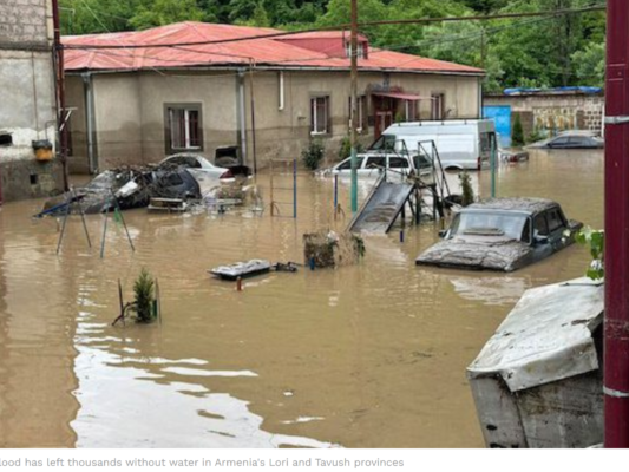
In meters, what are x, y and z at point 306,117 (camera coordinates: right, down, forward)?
(-0.32, -4.57, 36.91)

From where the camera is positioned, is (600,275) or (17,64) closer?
(600,275)

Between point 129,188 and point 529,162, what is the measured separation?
20.2 metres

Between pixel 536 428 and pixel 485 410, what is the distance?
14.6 inches

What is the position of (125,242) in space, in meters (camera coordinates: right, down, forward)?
(-3.99, 0.14, 20.29)

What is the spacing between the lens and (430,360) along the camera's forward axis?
36.9 ft

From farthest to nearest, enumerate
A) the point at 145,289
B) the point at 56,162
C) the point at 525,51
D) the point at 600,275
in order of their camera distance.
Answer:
the point at 525,51 → the point at 56,162 → the point at 145,289 → the point at 600,275

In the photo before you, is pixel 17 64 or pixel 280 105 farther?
pixel 280 105

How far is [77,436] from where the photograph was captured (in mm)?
8968

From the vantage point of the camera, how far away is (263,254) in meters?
18.6

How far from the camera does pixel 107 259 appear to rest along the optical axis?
18325mm

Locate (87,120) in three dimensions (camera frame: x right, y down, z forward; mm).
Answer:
(-7983, -4054, 33806)

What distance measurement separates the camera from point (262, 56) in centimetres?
3594

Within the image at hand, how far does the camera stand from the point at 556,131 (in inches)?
2015

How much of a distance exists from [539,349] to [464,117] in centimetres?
4224

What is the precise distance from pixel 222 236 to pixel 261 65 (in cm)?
1444

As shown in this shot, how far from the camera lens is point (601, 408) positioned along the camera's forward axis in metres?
6.42

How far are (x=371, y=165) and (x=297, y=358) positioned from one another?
19.1 m

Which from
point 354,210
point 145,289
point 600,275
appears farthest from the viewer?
point 354,210

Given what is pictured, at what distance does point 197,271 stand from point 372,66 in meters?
24.8

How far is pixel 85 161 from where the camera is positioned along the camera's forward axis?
3412 cm

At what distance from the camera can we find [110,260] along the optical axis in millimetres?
18200

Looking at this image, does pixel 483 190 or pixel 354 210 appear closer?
pixel 354 210
